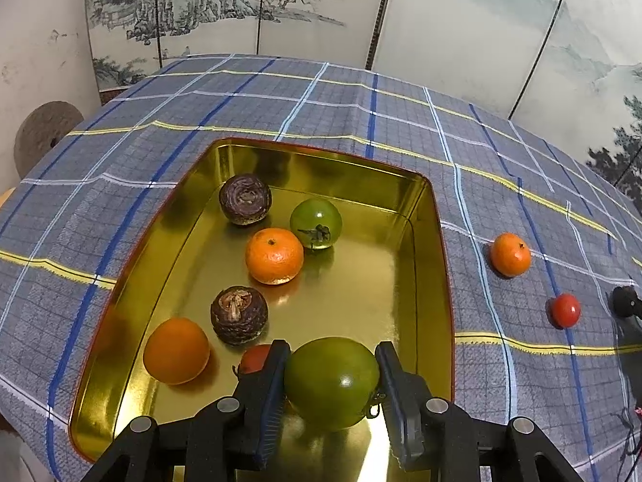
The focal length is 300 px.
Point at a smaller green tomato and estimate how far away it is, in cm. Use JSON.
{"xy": [316, 224], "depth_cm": 19.4}
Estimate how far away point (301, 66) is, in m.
0.468
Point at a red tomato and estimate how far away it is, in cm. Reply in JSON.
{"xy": [255, 359], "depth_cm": 13.9}
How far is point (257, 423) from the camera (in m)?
0.070
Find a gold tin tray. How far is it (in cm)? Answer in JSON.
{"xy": [440, 254], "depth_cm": 17.5}
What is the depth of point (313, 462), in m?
0.138
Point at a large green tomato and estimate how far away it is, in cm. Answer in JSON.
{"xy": [332, 382], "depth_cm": 9.0}
